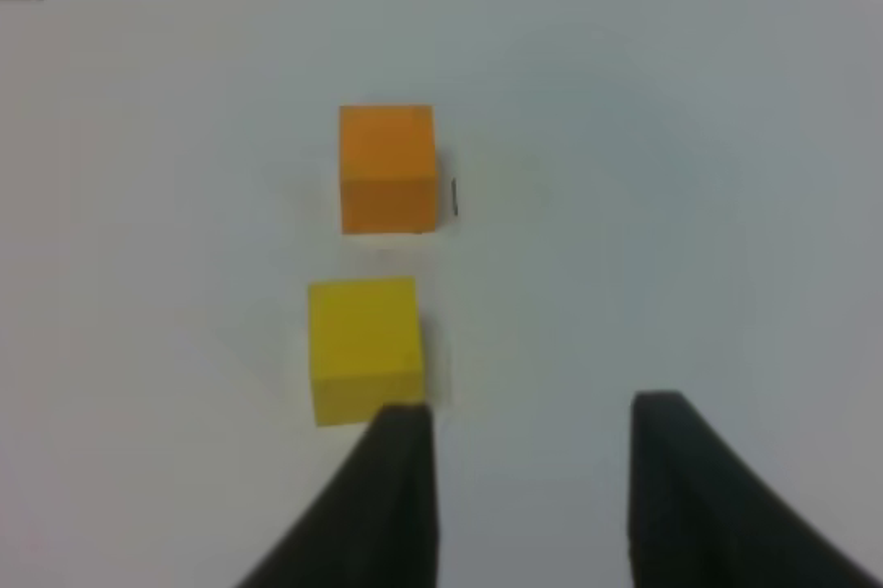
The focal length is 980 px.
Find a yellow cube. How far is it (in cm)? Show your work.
Pixel: (365, 339)
Endpoints: (311, 354), (421, 347)
Apparent size = sqrt((421 - 311)^2 + (354 - 347)^2) = 110 px
Real size: about 3.9 cm
Depth = focal length * real size / apparent size = 980 * 3.9 / 110 = 34.7 cm
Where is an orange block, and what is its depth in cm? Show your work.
Pixel: (386, 147)
Endpoints: (389, 106), (389, 232)
Apparent size = 232 - 106 = 126 px
Real size: about 5.3 cm
Depth = focal length * real size / apparent size = 980 * 5.3 / 126 = 41.2 cm
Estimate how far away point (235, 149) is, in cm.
44.2
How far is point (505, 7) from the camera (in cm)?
51.9
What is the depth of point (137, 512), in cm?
33.9
